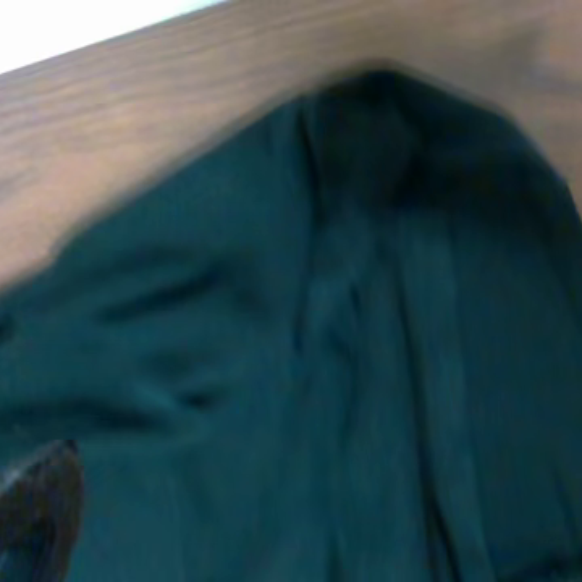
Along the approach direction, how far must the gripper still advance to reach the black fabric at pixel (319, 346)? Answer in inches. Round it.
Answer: about 5 inches
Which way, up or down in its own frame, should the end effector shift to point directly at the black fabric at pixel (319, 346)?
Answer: down
